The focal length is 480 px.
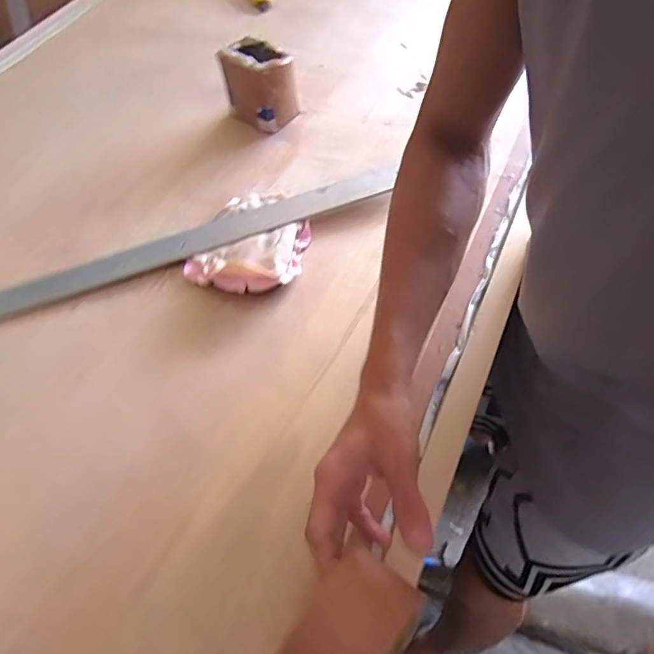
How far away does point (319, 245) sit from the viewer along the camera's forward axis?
56.1cm

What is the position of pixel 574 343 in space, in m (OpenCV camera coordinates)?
(0.196, 0.013, 0.383)

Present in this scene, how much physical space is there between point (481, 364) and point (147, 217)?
43.0cm

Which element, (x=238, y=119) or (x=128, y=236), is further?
(x=238, y=119)

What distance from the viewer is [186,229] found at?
22.60 inches

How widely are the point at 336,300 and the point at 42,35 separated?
30.73 inches

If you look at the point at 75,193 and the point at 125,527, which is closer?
the point at 125,527

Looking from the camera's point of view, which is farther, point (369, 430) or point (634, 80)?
point (369, 430)

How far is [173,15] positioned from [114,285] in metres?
0.667

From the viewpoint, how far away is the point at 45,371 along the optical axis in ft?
1.585

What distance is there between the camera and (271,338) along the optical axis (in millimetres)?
491

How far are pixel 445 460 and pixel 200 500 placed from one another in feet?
0.689

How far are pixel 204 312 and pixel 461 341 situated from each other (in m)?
0.268

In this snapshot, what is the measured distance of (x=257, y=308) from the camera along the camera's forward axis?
512 millimetres

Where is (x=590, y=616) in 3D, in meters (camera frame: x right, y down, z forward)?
(0.548, 0.603, 1.011)

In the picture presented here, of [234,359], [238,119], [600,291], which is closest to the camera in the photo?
[600,291]

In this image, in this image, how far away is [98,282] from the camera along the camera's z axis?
54.5 centimetres

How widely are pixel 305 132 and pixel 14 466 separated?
1.744ft

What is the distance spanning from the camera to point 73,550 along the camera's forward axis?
0.395 m

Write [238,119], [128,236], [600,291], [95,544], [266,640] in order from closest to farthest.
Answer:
[600,291]
[266,640]
[95,544]
[128,236]
[238,119]

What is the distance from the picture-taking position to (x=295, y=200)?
581 mm

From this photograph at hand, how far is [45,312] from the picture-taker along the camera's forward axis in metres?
0.522

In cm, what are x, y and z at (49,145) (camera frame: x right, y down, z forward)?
(-39.7, -26.1, 69.5)
